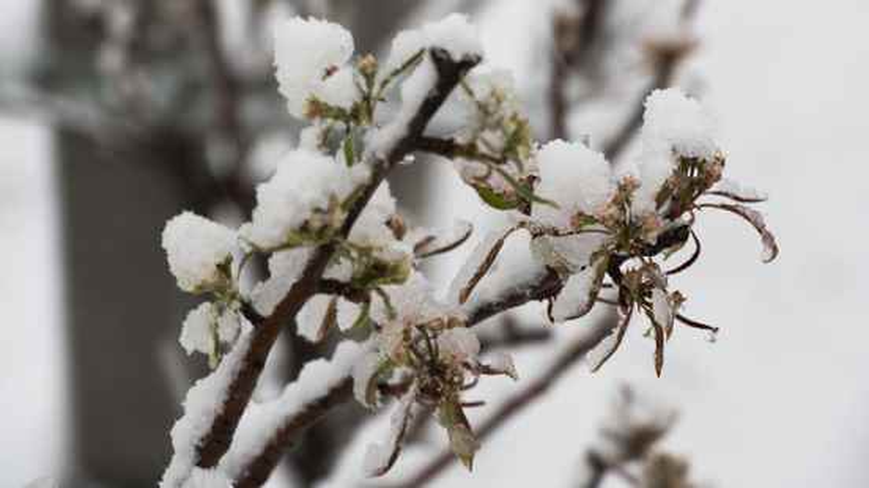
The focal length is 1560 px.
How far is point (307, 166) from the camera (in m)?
0.518
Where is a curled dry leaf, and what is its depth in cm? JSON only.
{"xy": [756, 224], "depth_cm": 55.1}
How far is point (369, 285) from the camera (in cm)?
54.0
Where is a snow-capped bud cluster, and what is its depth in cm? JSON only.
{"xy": [630, 218], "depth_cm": 54.3}
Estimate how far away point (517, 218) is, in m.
0.555
